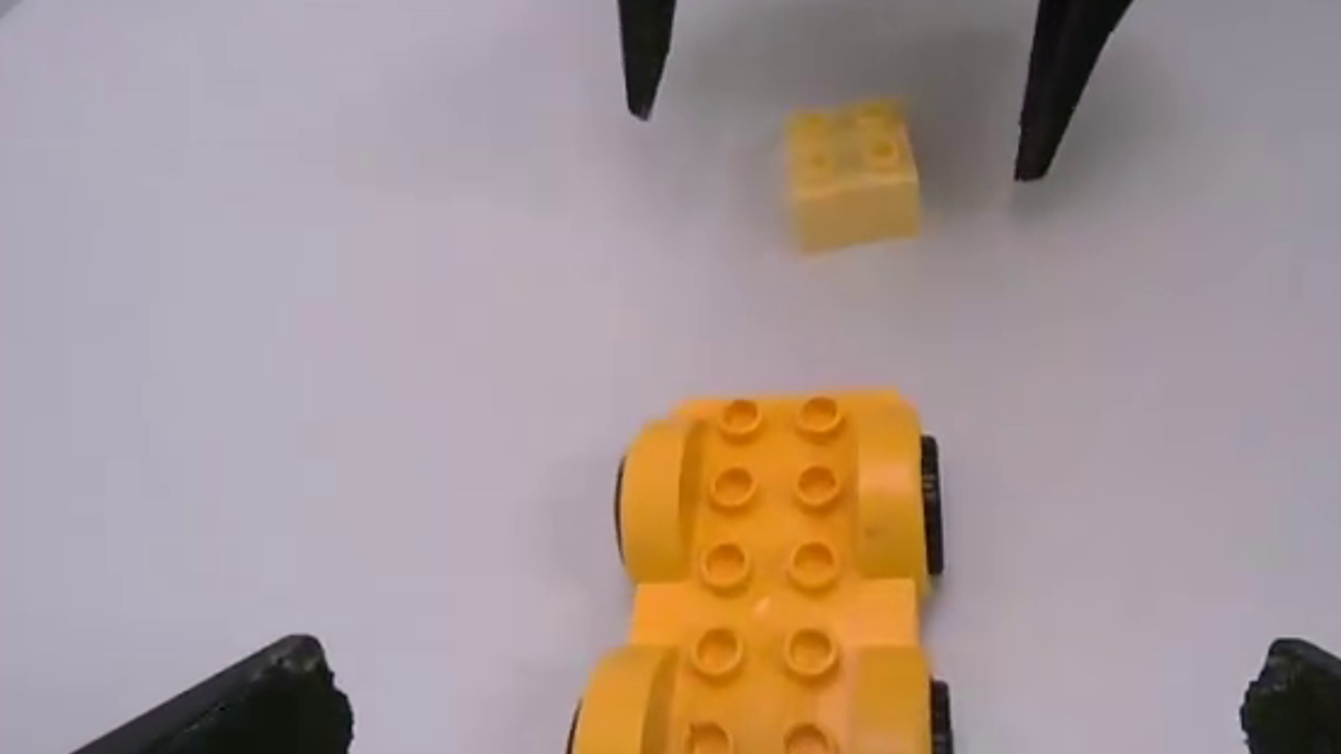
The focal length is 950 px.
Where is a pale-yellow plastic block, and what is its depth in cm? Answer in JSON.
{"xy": [852, 183], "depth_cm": 23.3}
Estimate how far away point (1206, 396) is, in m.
0.204
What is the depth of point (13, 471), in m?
0.244
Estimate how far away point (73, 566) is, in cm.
22.1
